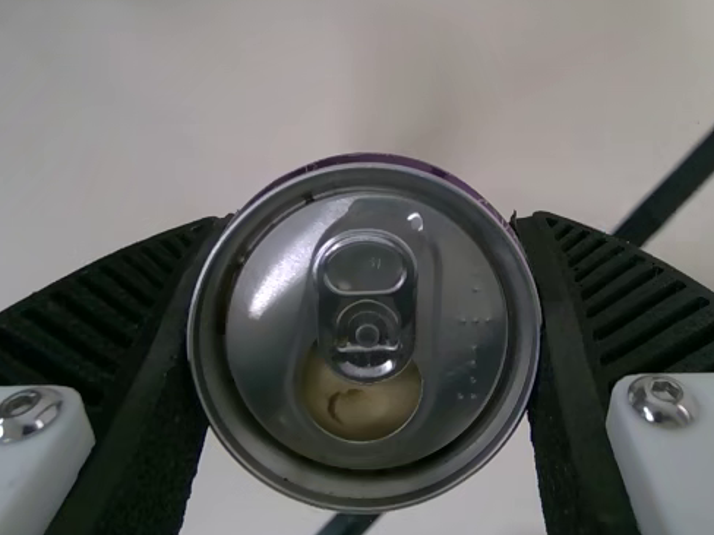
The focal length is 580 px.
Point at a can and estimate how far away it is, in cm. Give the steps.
Location: (365, 325)
Opposite edges: (305, 167), (423, 500)
Size in the image = √((423 − 305)² + (500 − 167)²) = 353 px
Actual size ≈ 5.4 cm
Distance from the camera = focal length × actual size ÷ size in the image = 580 × 5.4 ÷ 353 = 8.9 cm
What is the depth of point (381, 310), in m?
0.084
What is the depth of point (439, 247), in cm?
9.0
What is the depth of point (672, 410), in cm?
6.3
